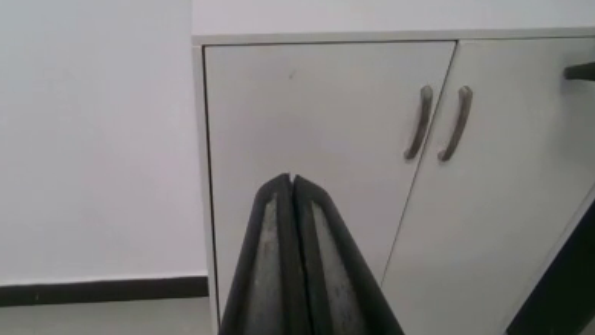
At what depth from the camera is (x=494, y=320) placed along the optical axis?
997mm

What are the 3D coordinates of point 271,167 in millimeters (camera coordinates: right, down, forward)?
(-36, 1, 647)

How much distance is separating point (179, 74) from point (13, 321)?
83.1 centimetres

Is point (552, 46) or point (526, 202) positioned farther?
point (526, 202)

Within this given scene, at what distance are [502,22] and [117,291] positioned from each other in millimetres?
1070

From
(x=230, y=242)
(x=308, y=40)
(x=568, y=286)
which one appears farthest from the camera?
(x=568, y=286)

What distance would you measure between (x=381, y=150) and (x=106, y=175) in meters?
0.62

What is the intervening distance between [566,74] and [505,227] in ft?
0.89

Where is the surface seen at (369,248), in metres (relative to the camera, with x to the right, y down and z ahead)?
(0.112, 0.130, 0.795)

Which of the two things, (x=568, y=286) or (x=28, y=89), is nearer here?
(x=28, y=89)

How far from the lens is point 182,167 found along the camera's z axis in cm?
103.3

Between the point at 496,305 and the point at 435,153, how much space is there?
1.439 ft

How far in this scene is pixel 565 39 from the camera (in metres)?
0.61

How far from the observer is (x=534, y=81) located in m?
0.64

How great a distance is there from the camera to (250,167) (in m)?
0.64

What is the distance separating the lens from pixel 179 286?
1267 mm

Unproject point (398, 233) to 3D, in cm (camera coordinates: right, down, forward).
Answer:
(15.4, 10.4, 78.3)

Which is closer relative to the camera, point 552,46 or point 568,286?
point 552,46

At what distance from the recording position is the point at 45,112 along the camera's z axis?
2.950 ft

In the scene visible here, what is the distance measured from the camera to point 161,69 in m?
0.88

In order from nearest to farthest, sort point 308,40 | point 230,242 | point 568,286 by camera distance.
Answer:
point 308,40 → point 230,242 → point 568,286

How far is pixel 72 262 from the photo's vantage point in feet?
3.82

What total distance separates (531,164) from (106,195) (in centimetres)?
80.9
